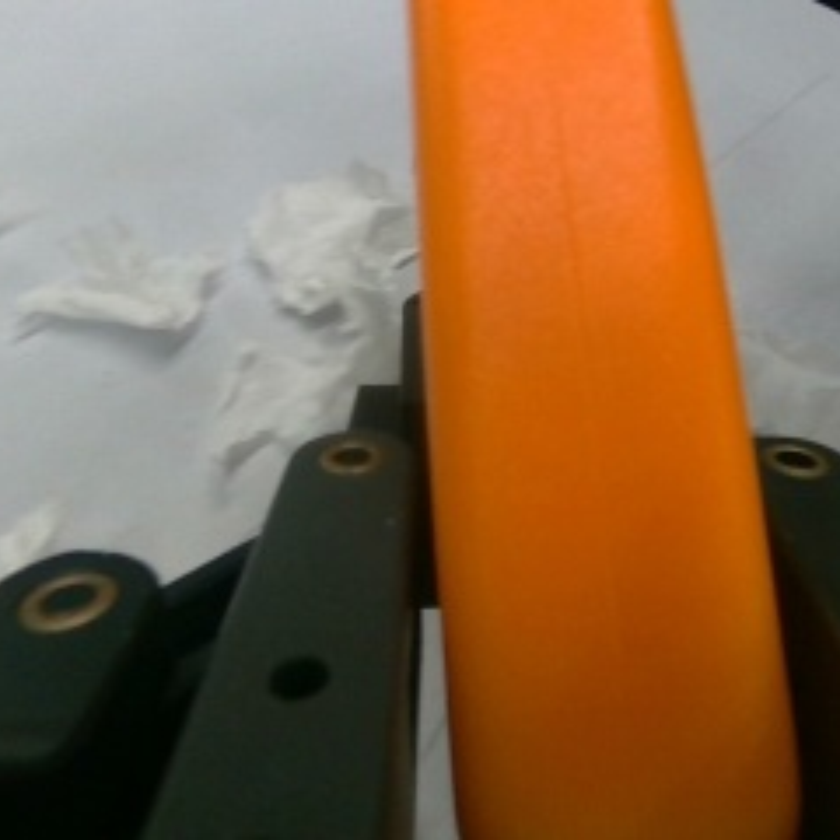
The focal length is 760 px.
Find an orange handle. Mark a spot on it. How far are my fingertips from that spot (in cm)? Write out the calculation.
Where the fingertips would meet: pixel (513, 387), depth ≈ 10.8 cm
Orange handle: pixel (607, 586), depth ≈ 6.5 cm
Forward = object depth - fingertip depth = 6.5 - 10.8 = -4.3 cm
Right of the fingertips ≈ 0.6 cm
Down from the fingertips ≈ 1.9 cm
Total distance = √(forward² + right² + down²) = √((-4.3)² + 0.6² + 1.9²) = 4.7 cm
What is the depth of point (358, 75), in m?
0.27
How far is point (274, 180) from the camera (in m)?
0.23
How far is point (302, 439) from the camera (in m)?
0.17
